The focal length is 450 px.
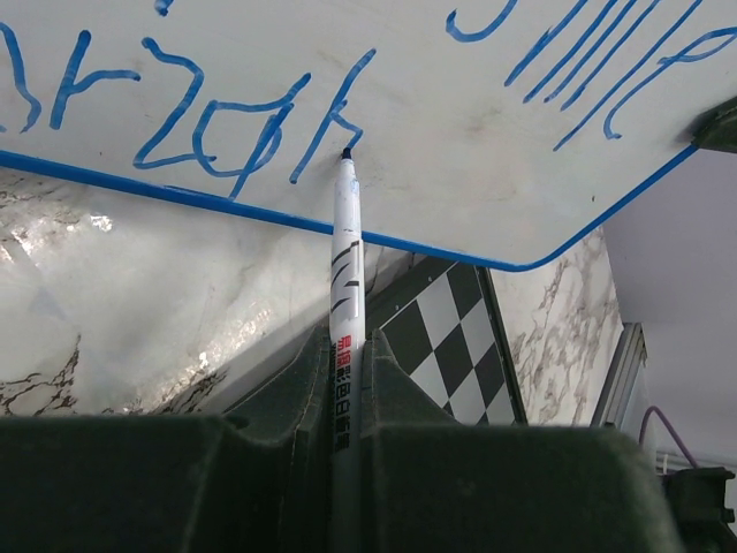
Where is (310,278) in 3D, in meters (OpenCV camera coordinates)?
(-0.031, -0.002, 0.229)

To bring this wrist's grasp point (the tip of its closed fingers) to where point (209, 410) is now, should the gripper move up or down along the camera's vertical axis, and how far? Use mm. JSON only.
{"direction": "down", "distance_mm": 35}

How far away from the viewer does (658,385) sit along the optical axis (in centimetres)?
77.2

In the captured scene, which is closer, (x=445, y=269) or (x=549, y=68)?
(x=549, y=68)

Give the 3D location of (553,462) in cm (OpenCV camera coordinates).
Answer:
(1.3, 1.3, 3.2)

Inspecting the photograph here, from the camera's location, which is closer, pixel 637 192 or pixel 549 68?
pixel 549 68

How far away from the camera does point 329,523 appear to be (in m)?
0.079

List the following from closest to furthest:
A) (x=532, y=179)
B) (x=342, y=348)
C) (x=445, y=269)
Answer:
1. (x=342, y=348)
2. (x=532, y=179)
3. (x=445, y=269)

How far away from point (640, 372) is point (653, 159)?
0.670 metres

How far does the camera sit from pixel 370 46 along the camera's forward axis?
0.119m

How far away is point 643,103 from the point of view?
162 mm

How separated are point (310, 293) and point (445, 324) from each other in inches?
3.76

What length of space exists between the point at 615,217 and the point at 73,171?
0.674 metres

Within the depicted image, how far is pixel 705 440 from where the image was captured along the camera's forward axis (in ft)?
2.536

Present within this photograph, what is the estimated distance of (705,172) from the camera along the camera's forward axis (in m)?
0.557

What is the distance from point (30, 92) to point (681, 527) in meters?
0.610

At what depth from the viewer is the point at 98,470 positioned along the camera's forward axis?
0.032 metres

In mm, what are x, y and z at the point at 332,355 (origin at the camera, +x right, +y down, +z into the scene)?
(-10, 18, 111)

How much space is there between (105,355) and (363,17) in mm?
138

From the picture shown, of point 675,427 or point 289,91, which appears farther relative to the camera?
point 675,427

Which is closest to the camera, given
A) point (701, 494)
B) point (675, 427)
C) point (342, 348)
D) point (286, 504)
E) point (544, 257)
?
point (286, 504)

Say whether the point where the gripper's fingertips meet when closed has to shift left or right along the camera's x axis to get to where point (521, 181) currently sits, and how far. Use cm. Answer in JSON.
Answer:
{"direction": "right", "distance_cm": 6.7}

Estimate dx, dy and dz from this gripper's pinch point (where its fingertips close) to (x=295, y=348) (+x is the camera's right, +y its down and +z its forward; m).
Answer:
(-0.031, 0.014, 0.072)

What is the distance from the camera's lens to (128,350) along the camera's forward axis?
0.164m

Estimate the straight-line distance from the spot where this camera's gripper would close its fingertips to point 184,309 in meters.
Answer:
0.076

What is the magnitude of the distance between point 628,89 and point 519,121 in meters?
0.039

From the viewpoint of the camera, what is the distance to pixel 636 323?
733 millimetres
